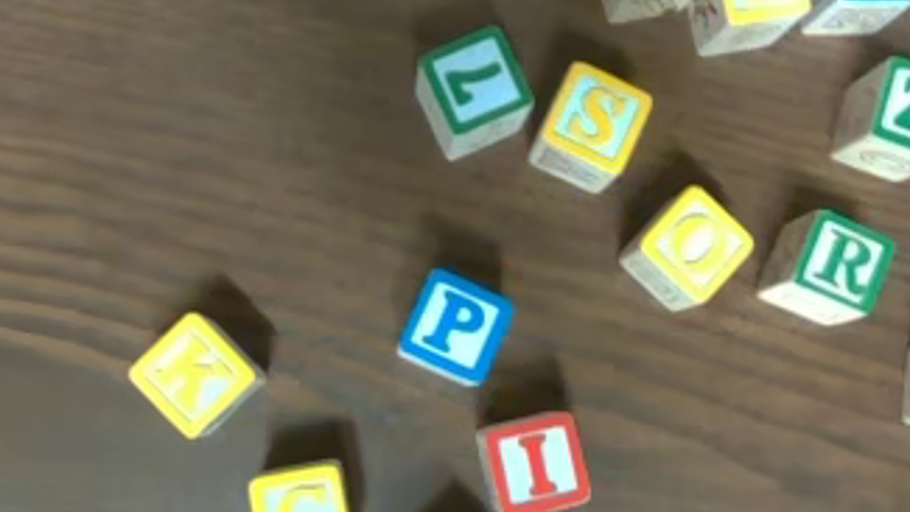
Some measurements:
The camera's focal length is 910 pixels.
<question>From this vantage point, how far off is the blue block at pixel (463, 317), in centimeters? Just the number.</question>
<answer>29.8</answer>
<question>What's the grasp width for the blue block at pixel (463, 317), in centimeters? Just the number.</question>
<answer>3.0</answer>
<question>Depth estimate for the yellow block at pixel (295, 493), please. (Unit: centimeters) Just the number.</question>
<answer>29.4</answer>
